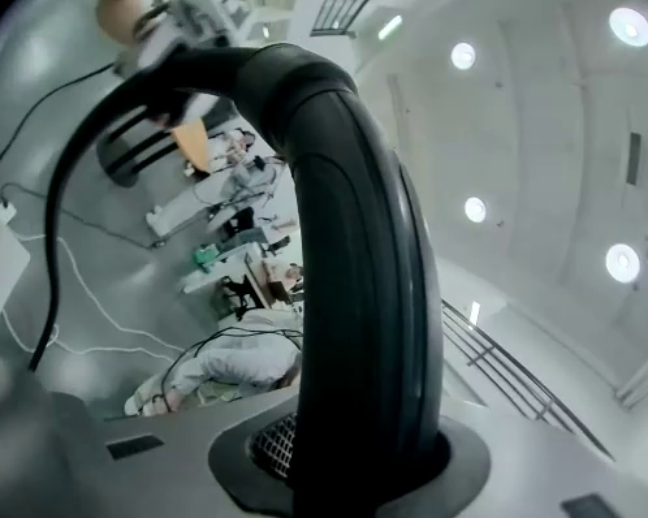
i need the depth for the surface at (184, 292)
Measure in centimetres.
187.7 cm

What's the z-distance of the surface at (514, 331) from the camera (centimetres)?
251.2 cm

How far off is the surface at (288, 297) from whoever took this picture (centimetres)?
253.1 cm

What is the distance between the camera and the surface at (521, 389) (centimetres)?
160.9 cm

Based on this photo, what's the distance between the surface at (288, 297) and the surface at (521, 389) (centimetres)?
370.6 cm

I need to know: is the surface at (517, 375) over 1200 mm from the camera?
yes

